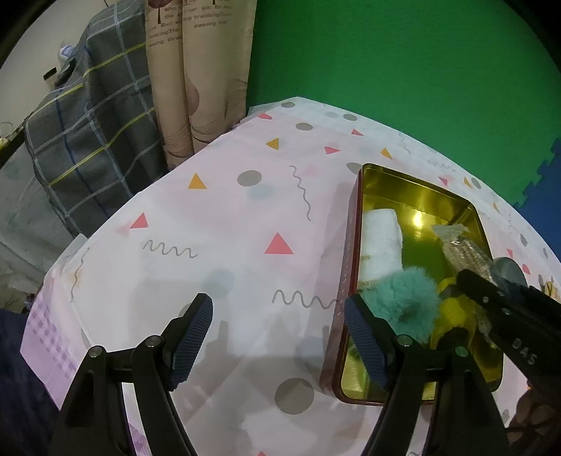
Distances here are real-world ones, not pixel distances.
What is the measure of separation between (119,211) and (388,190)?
0.35 m

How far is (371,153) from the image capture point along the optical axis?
0.33 meters

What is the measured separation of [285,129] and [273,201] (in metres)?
0.18

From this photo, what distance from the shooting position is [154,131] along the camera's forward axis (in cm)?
54.2

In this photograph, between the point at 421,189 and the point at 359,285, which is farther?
the point at 421,189

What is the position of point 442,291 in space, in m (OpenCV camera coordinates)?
(0.157, 0.059, 0.162)

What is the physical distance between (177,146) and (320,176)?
1.020 ft

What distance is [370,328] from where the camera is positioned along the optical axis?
8.0 cm

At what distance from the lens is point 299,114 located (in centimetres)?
40.6

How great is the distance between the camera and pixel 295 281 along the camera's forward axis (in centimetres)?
19.3

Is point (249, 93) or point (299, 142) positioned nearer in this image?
point (299, 142)

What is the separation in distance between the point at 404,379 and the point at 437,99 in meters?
0.49

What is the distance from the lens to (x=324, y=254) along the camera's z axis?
0.694 feet

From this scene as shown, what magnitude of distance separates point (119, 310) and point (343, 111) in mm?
528

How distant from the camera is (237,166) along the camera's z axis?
291 millimetres

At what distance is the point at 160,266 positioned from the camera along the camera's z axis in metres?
0.20

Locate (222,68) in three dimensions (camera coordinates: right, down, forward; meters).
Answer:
(-0.110, -0.309, 0.328)

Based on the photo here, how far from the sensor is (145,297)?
6.82 inches

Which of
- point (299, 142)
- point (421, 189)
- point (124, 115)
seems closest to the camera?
point (421, 189)

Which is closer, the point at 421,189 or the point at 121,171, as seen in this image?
the point at 421,189

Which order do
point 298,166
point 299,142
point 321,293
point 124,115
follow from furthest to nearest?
point 124,115, point 299,142, point 298,166, point 321,293

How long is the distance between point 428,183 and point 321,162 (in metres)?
0.15

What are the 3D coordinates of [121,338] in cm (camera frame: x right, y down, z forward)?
(-15.0, 10.1, 14.5)
